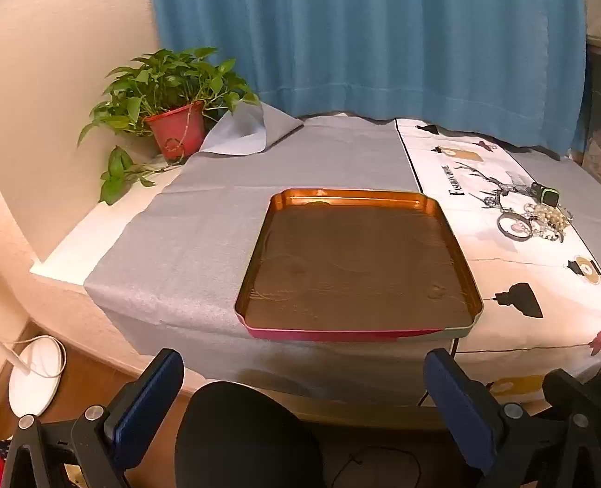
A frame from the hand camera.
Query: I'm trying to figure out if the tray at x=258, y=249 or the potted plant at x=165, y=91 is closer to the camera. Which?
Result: The tray
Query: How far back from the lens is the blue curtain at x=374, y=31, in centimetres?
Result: 56.8 cm
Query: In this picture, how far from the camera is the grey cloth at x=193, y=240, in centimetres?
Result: 40.1 cm
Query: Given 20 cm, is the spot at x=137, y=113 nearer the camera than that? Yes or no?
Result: No
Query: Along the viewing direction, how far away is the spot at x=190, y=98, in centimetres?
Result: 61.1 cm
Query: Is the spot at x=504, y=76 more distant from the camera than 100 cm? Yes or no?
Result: No
